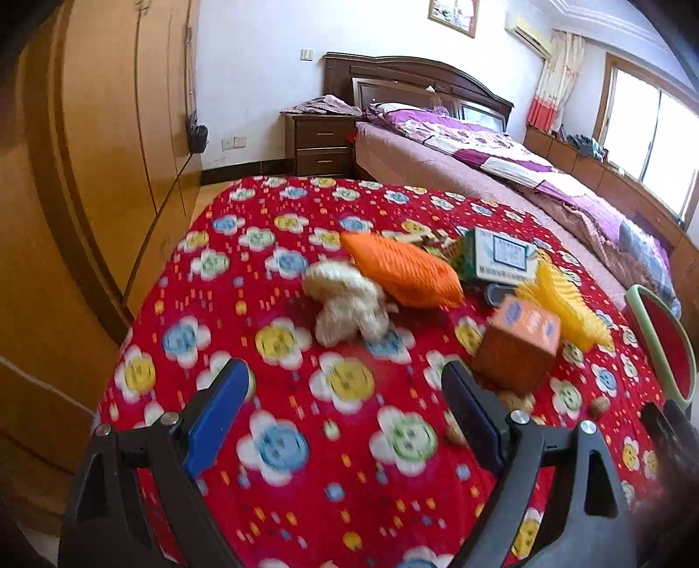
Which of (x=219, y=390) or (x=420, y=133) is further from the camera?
(x=420, y=133)

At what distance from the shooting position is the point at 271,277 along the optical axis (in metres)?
0.22

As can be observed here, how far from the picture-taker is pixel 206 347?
16.4cm

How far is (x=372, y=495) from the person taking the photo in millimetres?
108

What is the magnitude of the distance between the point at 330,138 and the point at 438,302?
5.479ft

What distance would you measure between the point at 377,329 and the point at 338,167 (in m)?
1.72

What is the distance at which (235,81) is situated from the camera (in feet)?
4.21

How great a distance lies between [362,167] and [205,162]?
3.694 feet

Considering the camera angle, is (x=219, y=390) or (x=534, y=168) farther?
(x=534, y=168)

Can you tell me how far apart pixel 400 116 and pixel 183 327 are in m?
1.71

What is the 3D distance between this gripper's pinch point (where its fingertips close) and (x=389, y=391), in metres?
0.05

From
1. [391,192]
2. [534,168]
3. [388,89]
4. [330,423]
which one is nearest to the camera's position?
[330,423]

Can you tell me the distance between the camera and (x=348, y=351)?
176 millimetres

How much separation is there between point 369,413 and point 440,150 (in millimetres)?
1347

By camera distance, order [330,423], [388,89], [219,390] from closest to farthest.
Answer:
1. [219,390]
2. [330,423]
3. [388,89]

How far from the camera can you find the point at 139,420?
0.378ft

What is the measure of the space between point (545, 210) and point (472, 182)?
0.30m

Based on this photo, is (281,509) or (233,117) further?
(233,117)

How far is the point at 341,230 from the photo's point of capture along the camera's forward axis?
28.7 cm

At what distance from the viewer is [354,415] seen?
0.467ft

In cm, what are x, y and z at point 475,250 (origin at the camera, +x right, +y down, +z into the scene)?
(11.7, -3.5, 22.1)

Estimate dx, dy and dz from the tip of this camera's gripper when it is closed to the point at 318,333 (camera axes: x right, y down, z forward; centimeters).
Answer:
(-1.8, -0.5, 4.7)

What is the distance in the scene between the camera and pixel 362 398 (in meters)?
0.15

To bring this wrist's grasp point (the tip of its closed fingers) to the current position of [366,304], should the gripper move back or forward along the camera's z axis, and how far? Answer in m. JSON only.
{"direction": "forward", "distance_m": 0.040}

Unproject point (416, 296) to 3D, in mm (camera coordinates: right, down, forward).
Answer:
(47, 5, 176)

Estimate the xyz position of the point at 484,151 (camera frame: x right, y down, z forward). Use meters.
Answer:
(0.770, -0.767, 1.213)

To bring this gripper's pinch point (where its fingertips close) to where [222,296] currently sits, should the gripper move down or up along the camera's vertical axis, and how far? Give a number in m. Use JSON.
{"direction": "up", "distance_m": 0.028}
